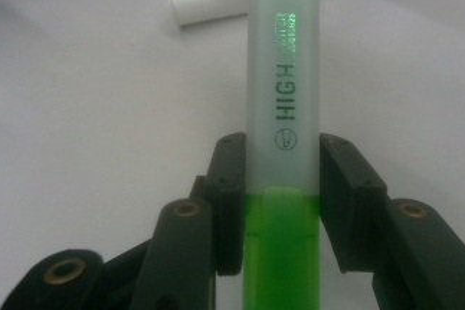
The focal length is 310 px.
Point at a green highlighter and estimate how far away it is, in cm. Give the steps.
Position in the image: (281, 248)
Opposite edges: (248, 136), (317, 136)
Span in the image = 317 - 248 = 69 px
True span: about 1.8 cm
Distance from the camera = focal length * true span / span in the image = 310 * 1.8 / 69 = 8.1 cm
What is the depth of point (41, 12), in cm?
21.5
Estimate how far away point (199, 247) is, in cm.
5.7
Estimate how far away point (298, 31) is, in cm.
8.5
